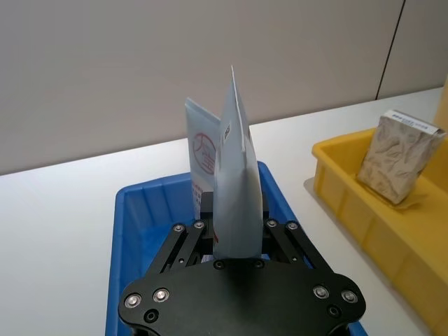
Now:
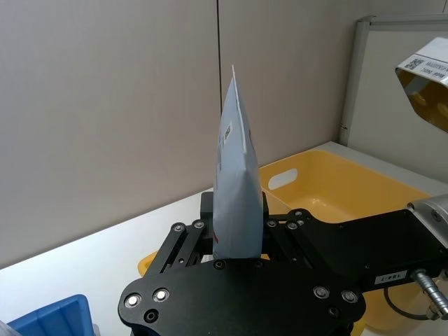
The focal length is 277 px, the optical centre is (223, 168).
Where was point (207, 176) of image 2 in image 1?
[360, 89]
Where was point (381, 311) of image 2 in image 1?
out of view
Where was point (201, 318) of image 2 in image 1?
on the gripper
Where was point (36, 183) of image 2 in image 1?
[209, 60]
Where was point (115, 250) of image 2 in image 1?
[266, 144]
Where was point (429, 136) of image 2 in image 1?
out of view
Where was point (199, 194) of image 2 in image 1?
[347, 108]
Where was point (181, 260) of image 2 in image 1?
on the gripper
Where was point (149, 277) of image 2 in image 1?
on the gripper
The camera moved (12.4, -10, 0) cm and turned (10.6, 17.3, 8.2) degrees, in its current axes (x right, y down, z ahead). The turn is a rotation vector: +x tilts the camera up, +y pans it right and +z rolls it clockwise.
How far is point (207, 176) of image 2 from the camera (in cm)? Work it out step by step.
In image 1: (360, 89)
Lens distortion: small
With the camera's turn undone = (360, 89) rotated by (-10.6, -17.3, -8.2) degrees = (257, 136)
Parallax in x = 257 - 207 = 50 px
Pixels from centre = 257 - 223 = 34 px
Depth = (focal length * move right - pixels from centre * move ahead) / parallax = (277 * 12.4 - 34 * 0) / 50 = (3434.8 - 0) / 50 = 3434.8 / 50 = 68.7 cm
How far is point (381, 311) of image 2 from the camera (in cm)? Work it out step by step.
In image 1: out of view, so can't triangulate
Depth by eye ~ 33.2 cm
